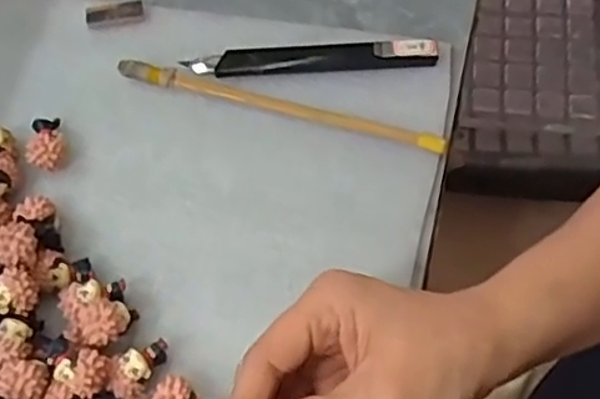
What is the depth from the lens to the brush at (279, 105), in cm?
40.2
